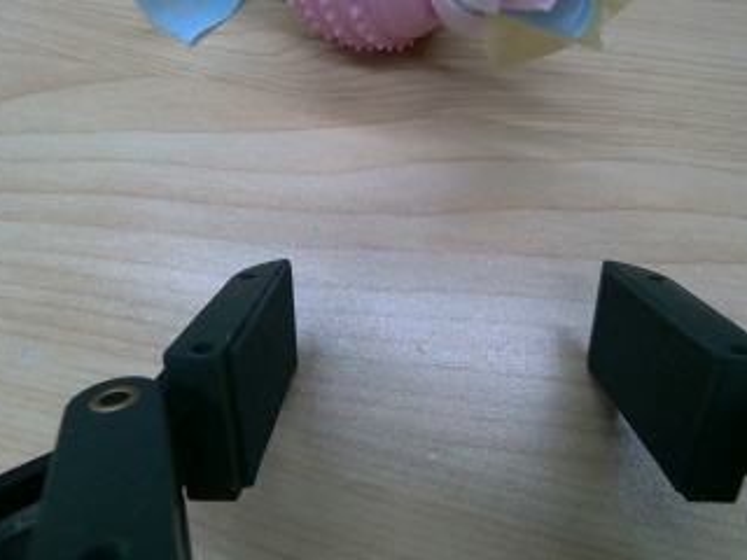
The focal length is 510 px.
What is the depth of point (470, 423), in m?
0.100
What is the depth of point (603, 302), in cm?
8.8
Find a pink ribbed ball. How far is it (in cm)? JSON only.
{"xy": [367, 24], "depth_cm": 13.1}
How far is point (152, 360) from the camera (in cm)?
10.6
